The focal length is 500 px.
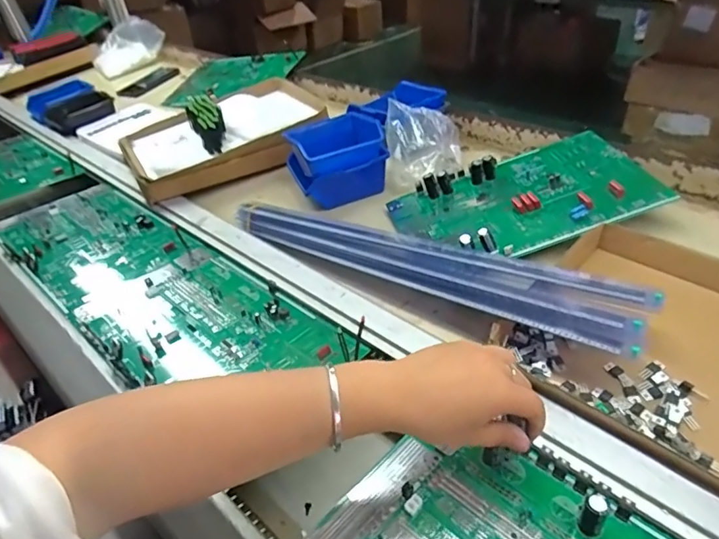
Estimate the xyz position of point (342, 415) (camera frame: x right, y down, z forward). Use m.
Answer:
(-0.011, 0.095, 0.325)

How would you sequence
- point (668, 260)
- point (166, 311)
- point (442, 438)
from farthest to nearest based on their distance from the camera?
point (166, 311)
point (668, 260)
point (442, 438)

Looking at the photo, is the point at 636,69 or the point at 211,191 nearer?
the point at 211,191

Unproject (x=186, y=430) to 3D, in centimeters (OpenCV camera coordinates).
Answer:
(-10.5, 9.7, 30.3)

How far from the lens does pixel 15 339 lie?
0.779 metres

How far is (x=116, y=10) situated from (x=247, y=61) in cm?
163.1

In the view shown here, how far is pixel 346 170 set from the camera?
0.702 meters

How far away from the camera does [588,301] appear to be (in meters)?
0.467

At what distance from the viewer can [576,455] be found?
381mm

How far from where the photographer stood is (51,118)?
1.204 m

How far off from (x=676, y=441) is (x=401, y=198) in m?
0.442

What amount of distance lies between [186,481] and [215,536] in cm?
7.6

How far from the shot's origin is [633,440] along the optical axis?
0.390m

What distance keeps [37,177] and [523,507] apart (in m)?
1.032

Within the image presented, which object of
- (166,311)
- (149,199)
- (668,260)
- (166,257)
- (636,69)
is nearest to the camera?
(668,260)

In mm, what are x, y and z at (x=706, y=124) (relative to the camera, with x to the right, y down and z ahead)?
(1574, -659, 2257)

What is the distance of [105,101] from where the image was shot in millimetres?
1171

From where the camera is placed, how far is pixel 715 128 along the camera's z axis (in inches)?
88.92

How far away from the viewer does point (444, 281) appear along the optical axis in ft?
1.736

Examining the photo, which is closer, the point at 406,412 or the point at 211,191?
the point at 406,412

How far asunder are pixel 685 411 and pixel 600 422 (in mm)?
74

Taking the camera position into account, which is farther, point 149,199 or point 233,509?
point 149,199

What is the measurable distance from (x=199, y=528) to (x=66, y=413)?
13.0 centimetres
